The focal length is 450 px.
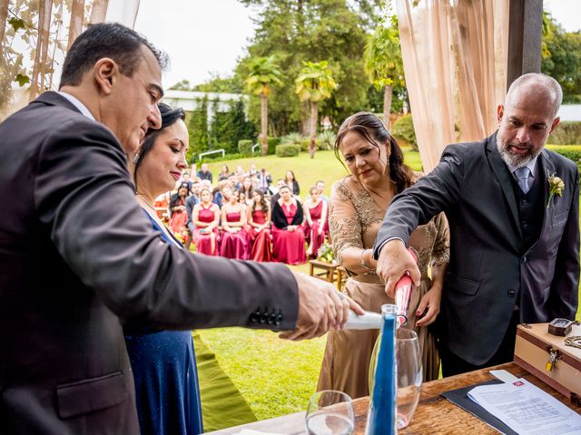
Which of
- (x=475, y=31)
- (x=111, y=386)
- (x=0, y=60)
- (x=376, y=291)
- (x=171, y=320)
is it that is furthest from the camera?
(x=475, y=31)

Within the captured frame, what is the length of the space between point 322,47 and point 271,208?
1027 inches

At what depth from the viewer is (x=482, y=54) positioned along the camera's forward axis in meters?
2.92

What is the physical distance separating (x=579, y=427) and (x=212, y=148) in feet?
102

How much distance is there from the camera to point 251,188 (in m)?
11.2

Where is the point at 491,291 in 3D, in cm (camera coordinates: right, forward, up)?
(83, 187, -31)

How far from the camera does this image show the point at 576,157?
10.9 m

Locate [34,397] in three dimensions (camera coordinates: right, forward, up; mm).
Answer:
(-507, 892, -356)

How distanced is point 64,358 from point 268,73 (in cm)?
2850

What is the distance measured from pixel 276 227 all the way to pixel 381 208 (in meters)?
6.62

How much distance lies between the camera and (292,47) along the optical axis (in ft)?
108

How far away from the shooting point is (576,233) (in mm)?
2002

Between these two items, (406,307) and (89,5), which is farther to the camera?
(89,5)

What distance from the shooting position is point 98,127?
31.9 inches

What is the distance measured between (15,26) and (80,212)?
5.11 feet

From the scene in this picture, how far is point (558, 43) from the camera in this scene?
47.2ft

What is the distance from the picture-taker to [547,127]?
1886mm

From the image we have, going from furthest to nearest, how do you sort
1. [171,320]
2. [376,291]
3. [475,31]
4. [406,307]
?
1. [475,31]
2. [376,291]
3. [406,307]
4. [171,320]

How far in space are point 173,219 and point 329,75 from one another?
19087 millimetres

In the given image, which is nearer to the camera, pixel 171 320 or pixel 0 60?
pixel 171 320

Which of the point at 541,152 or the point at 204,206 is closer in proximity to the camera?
the point at 541,152

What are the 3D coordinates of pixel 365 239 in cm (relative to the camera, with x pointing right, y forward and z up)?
(38, 229, -11)

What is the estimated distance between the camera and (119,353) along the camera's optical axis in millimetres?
1018
